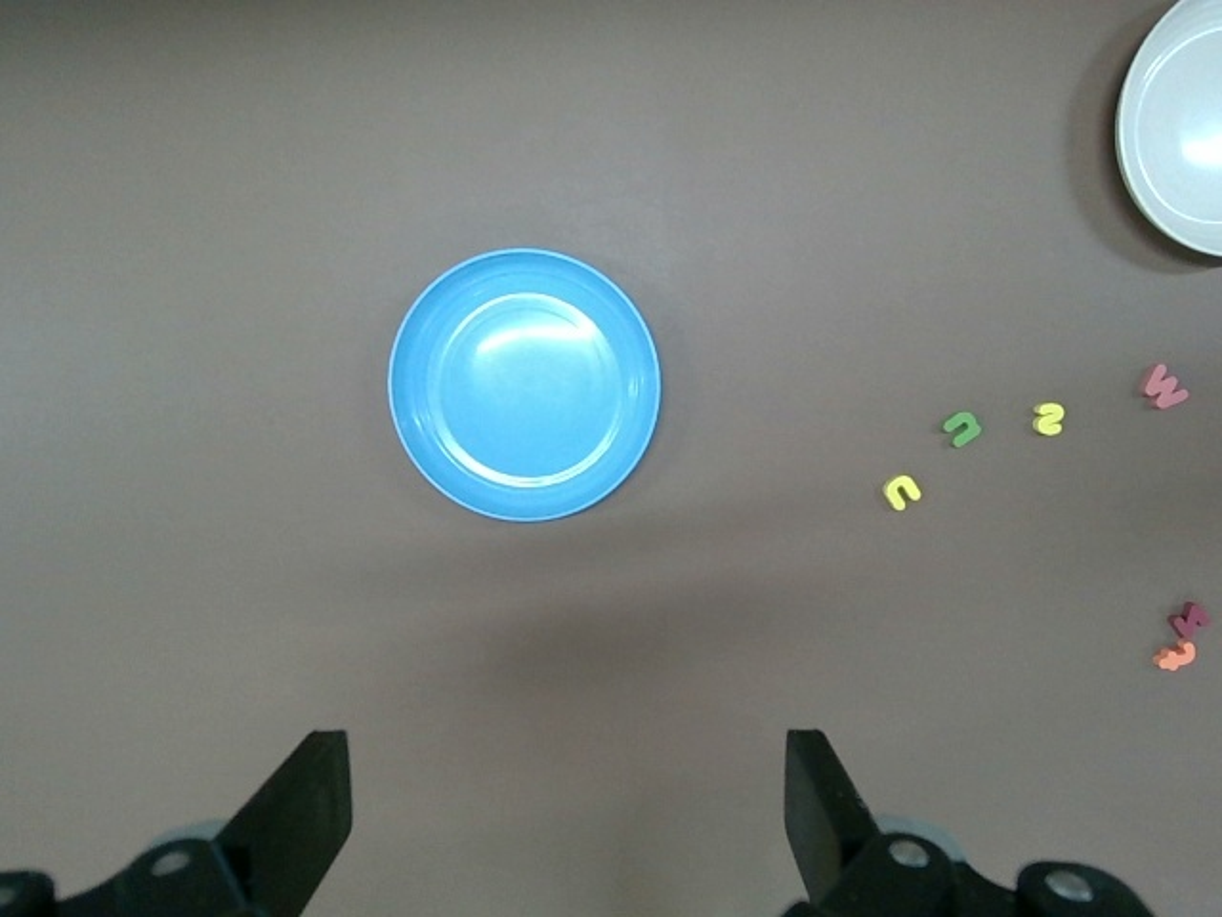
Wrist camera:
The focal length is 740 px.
Before I do anything, I need to know how wide the blue plate located at (524,358) is. (Unit: cm) Answer in JSON.
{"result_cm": 19.7}

